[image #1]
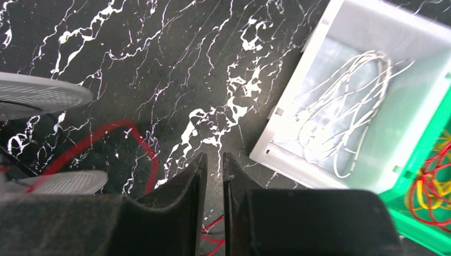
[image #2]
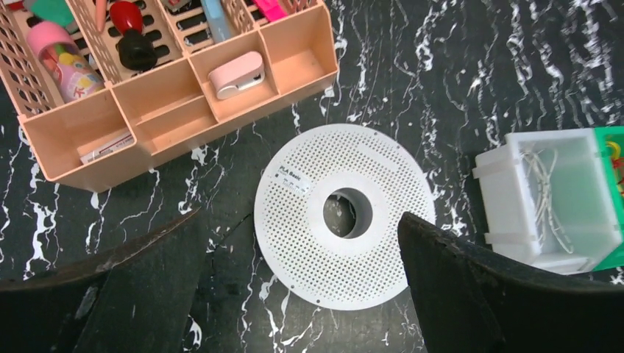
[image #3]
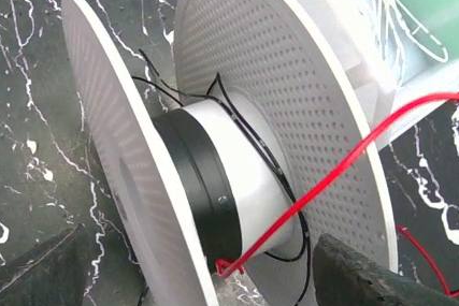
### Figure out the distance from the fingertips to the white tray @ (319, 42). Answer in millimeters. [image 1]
About 142 mm from the white tray @ (319, 42).

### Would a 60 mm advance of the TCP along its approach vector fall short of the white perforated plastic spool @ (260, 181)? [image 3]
no

